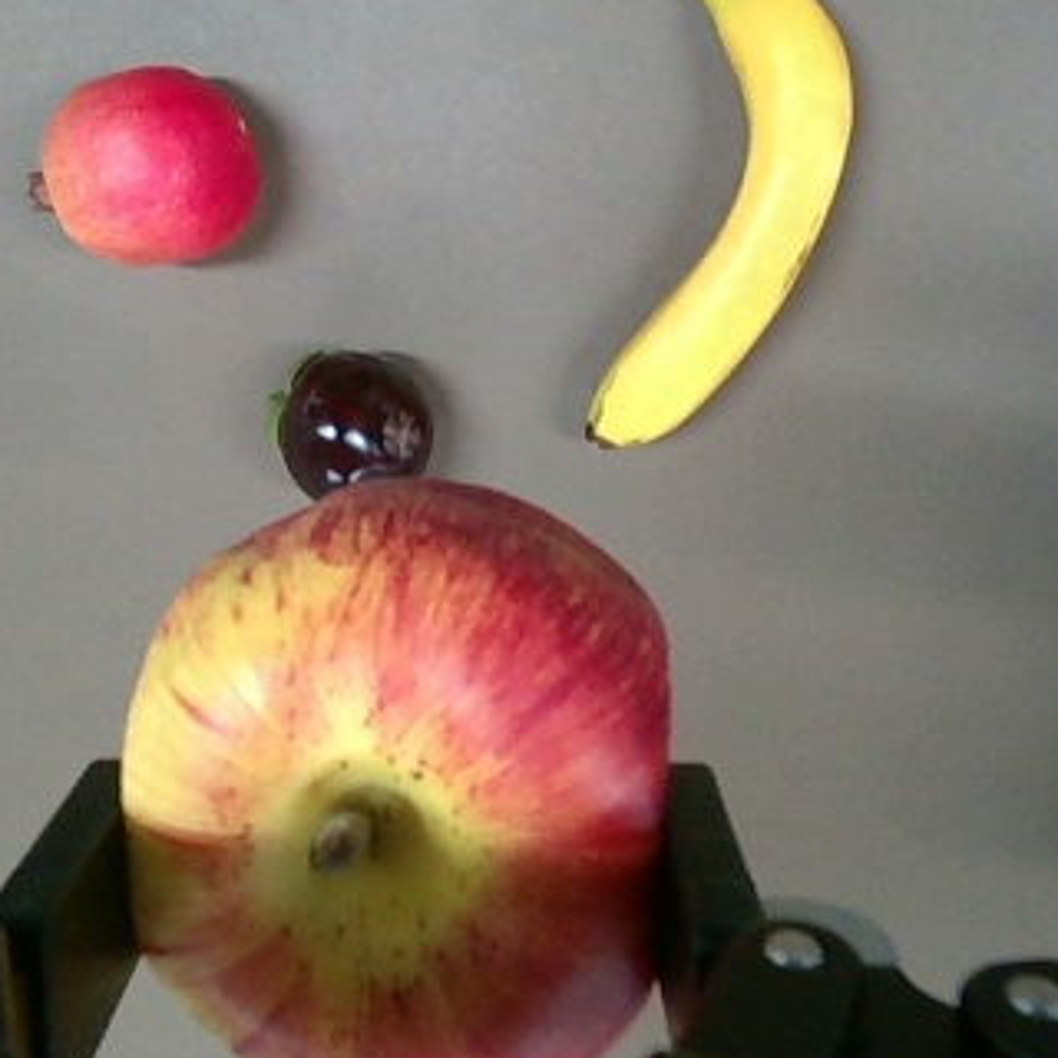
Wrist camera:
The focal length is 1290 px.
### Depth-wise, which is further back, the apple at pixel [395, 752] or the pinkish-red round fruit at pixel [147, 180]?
pinkish-red round fruit

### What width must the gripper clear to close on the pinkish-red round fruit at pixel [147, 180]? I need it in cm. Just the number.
7.9

